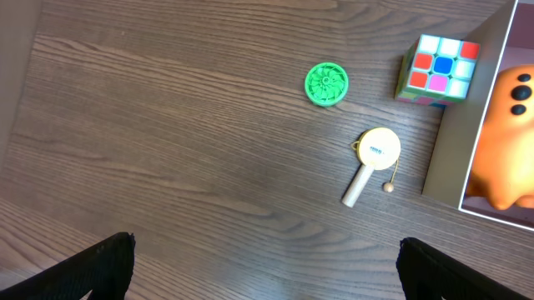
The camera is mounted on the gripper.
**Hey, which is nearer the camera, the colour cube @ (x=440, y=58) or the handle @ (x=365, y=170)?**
the colour cube

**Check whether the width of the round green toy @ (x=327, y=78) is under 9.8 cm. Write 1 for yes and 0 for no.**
1

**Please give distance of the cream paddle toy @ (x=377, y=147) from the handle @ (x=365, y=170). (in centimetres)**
about 3.0 cm

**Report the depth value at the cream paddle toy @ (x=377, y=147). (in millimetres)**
about 315 mm

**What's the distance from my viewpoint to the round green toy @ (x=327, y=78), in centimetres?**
about 32.1 cm

